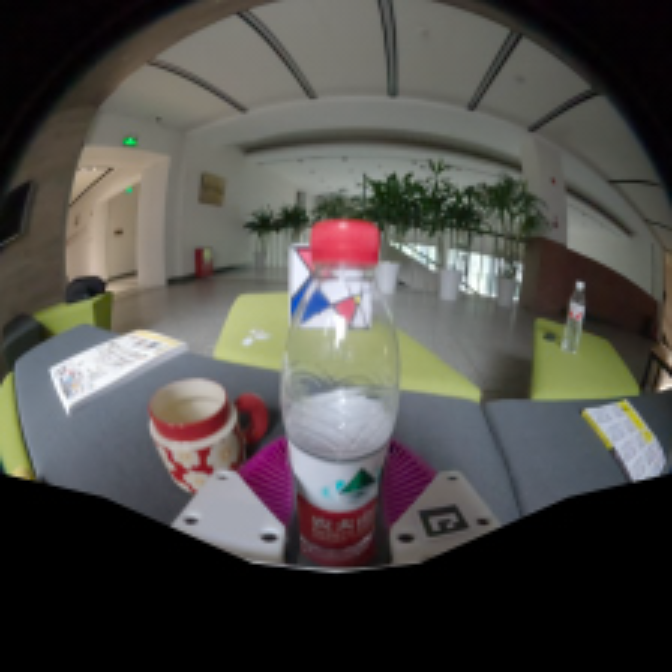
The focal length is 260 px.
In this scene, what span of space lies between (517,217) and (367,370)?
13.222 ft

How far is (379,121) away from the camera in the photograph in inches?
131.70

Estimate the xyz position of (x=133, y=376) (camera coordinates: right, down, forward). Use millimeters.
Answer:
(-393, 80, 389)

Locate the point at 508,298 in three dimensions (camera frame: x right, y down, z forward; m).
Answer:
(2.477, -0.529, 3.160)

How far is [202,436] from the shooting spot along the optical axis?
18.7cm

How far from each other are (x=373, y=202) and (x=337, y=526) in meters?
3.476

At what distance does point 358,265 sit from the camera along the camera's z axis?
104 millimetres

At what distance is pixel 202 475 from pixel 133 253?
861.0cm

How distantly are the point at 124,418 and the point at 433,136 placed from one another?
5.504 meters

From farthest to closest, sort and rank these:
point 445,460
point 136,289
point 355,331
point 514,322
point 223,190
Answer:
1. point 223,190
2. point 136,289
3. point 514,322
4. point 445,460
5. point 355,331

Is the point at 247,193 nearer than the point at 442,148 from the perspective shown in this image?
No

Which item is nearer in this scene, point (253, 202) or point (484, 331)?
point (484, 331)

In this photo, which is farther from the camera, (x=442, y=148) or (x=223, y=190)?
(x=223, y=190)

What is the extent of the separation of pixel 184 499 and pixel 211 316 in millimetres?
2318

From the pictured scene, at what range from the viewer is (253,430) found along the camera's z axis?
10.96 inches

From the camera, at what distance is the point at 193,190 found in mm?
3861

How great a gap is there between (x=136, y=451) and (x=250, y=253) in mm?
6766

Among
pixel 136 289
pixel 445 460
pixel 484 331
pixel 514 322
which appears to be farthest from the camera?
pixel 136 289

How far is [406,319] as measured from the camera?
2384 mm

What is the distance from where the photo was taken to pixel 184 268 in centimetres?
424.9

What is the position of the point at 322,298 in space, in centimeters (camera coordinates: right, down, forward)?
(-0.6, -1.5, 10.7)

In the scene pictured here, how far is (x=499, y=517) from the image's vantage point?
174 mm

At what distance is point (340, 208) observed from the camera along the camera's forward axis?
532.7cm
